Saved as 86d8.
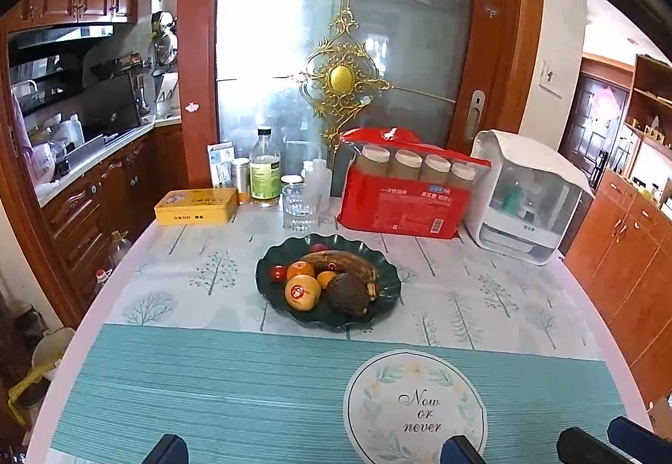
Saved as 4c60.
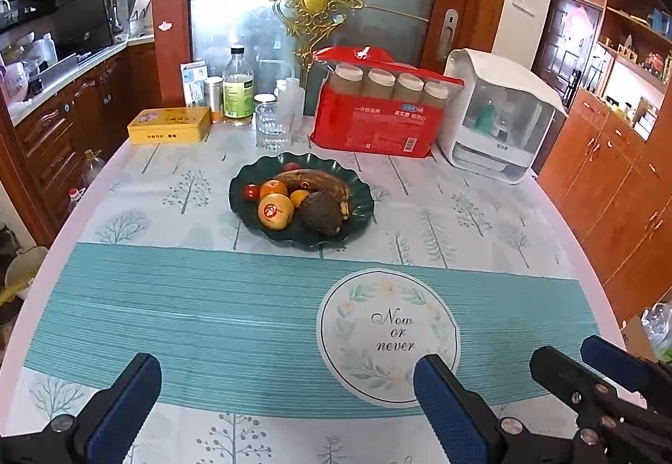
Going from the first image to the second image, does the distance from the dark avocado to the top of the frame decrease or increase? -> decrease
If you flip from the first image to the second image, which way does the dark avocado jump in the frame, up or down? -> up
